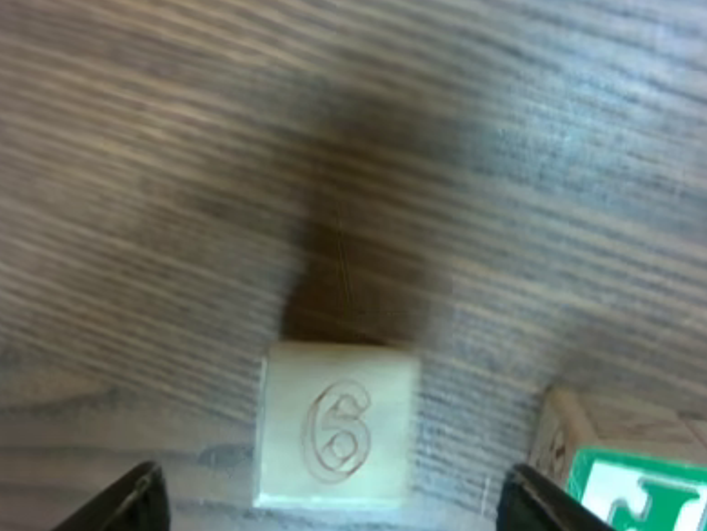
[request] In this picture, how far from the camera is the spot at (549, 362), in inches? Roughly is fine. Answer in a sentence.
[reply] From the viewpoint of this photo, the spot at (549, 362) is 6 in away.
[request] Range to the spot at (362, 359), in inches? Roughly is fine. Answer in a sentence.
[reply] Seen from the camera, the spot at (362, 359) lies at a depth of 5 in.
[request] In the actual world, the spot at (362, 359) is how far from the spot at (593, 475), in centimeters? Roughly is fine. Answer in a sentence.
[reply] A straight line from the spot at (362, 359) to the spot at (593, 475) would be 5 cm long.
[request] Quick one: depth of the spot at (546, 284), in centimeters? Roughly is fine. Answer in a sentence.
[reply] Seen from the camera, the spot at (546, 284) lies at a depth of 14 cm.
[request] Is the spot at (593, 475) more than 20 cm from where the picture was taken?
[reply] no
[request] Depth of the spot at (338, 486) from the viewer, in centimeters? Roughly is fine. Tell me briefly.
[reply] The depth of the spot at (338, 486) is 12 cm.
